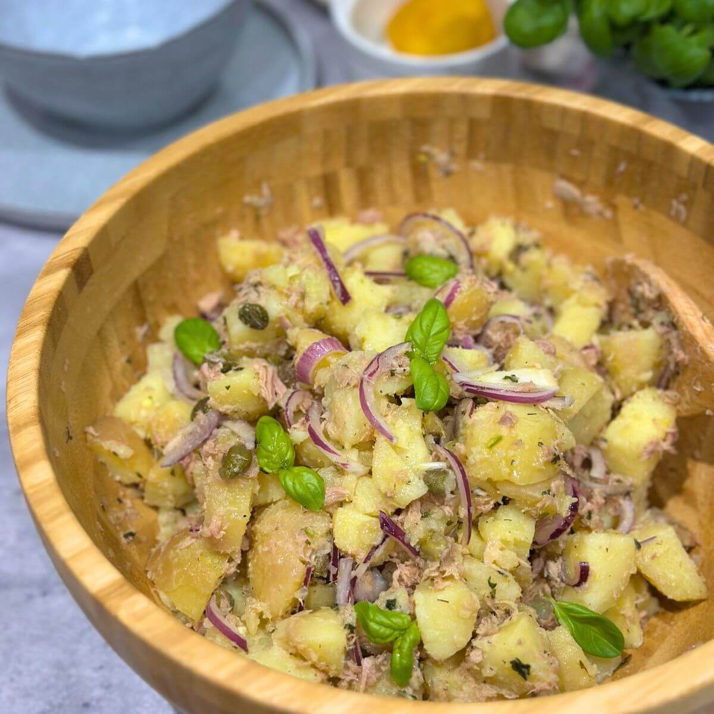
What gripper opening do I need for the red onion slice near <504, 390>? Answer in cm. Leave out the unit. 1.0
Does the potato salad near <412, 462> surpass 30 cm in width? no
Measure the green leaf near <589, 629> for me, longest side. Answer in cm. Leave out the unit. 3.2
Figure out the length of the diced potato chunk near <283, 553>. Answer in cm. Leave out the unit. 4.0
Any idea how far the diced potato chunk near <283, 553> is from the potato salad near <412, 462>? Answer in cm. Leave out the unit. 5.5
